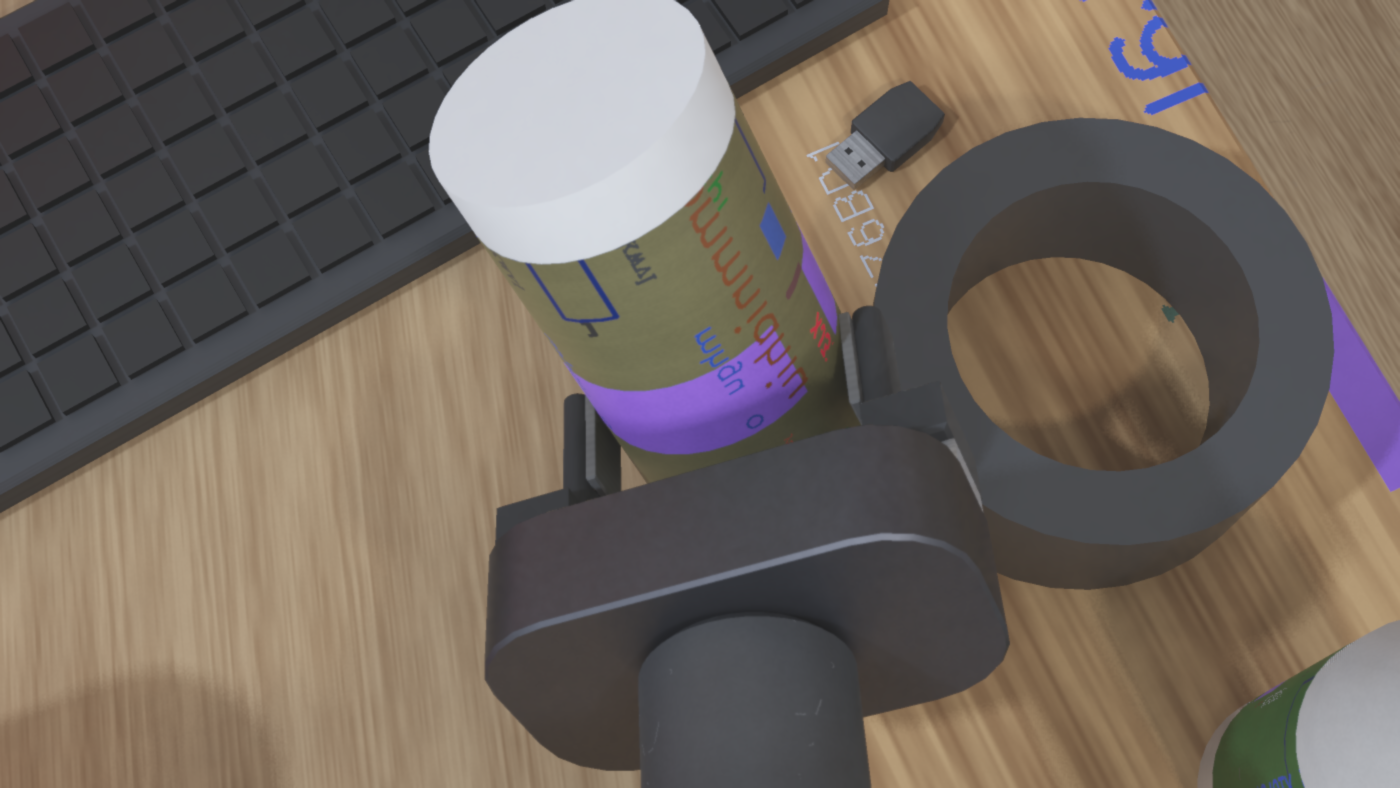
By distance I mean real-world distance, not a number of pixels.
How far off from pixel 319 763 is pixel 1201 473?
0.754ft

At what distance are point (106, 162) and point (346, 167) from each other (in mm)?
66

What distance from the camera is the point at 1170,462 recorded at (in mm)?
423

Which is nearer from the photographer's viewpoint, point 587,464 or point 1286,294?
point 587,464

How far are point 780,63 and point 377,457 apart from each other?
0.158m

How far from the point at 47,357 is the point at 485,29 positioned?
0.490 ft

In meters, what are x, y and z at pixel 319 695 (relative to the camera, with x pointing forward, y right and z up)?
(0.455, -0.098, -0.077)

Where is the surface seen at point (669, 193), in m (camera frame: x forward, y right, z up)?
(0.313, -0.005, 0.035)

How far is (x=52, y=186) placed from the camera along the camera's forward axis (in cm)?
48.5

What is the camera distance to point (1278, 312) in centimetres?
43.5

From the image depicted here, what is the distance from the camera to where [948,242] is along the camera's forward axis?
44.2 centimetres

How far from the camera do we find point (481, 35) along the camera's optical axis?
1.632 ft

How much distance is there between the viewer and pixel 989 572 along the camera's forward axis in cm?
32.7

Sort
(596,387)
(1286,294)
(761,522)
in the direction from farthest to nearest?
(1286,294), (596,387), (761,522)

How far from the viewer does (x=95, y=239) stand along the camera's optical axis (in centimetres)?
47.9

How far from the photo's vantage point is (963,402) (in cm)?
42.8

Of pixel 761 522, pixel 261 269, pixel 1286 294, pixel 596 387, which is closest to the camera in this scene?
pixel 761 522

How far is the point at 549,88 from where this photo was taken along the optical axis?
32.7 cm

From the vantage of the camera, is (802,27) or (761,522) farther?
(802,27)

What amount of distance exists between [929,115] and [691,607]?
22.5cm

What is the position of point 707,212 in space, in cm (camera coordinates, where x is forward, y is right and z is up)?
(32.1, 0.1, 3.3)

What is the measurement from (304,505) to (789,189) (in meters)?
0.160

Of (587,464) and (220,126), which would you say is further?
(220,126)
